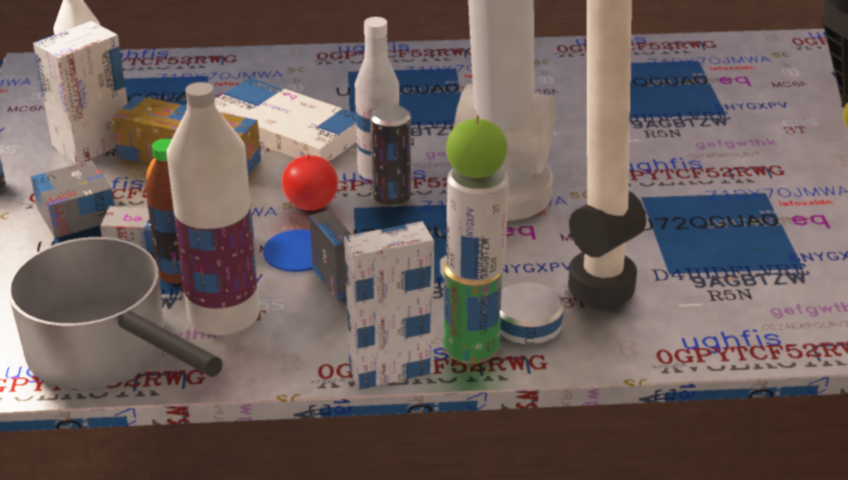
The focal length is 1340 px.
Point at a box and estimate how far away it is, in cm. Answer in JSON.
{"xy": [390, 304], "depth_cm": 147.9}
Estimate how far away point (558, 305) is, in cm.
160.7
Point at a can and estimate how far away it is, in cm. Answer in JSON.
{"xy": [391, 155], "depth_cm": 179.3}
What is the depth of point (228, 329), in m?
1.614
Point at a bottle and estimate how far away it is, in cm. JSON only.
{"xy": [213, 218], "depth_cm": 152.0}
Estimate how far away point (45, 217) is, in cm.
179.9
